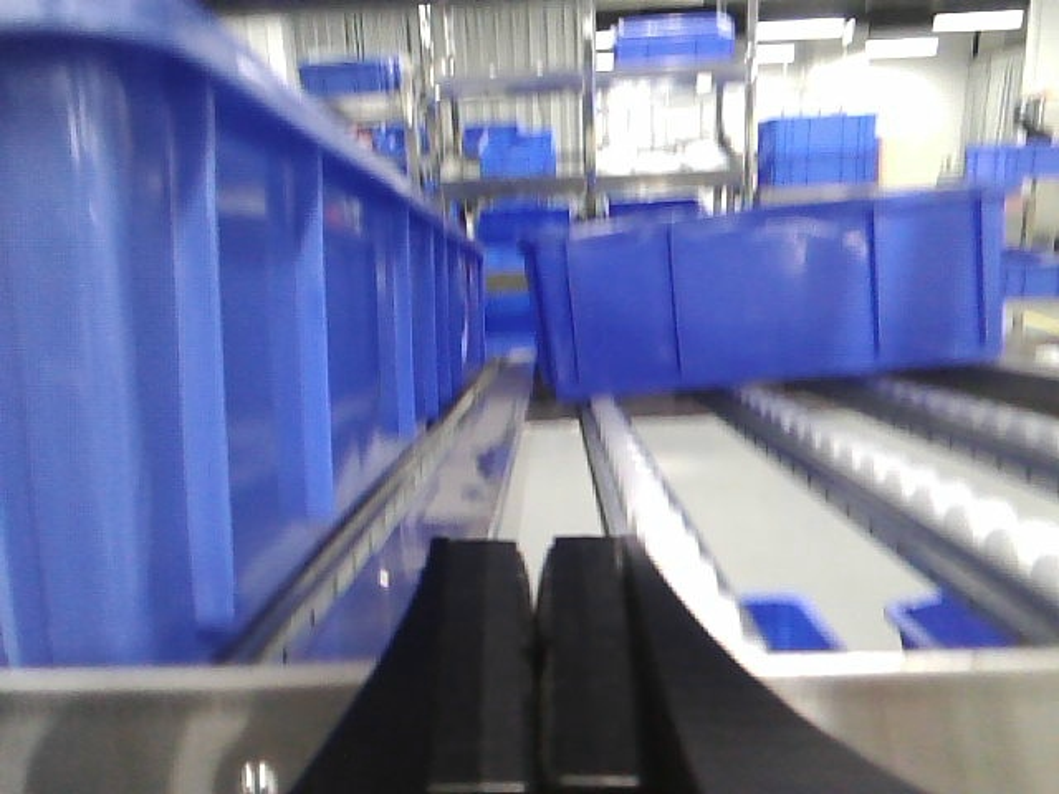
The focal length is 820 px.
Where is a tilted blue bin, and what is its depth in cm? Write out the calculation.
Location: (768, 290)
Edge pixels: (538, 316), (1004, 272)
Size in the image = √((1004 - 538)² + (316 - 272)²) = 468 px
Physical size ≈ 43.3 cm
Depth = focal length × physical size / size in the image = 820 × 43.3 / 468 = 75.9 cm
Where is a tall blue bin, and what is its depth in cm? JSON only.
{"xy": [199, 330], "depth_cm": 21.6}
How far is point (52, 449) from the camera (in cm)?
19.8
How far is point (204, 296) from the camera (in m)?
0.21
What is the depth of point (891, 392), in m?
0.78
